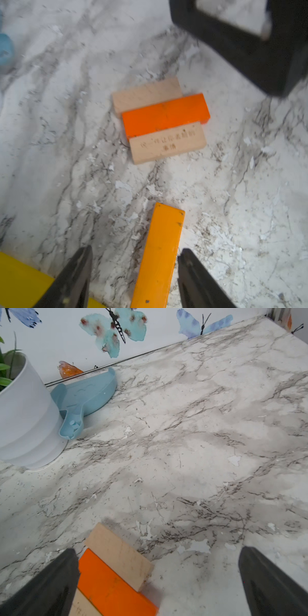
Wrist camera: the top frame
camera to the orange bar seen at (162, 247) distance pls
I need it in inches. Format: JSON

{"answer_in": 6.1}

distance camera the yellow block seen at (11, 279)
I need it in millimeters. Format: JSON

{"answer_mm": 135}

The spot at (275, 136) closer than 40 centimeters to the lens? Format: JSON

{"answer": true}

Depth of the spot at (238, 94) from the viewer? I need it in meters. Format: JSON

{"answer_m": 0.211}

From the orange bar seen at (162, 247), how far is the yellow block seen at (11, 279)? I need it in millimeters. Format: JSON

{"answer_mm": 136}

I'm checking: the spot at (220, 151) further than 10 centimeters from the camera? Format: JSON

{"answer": true}

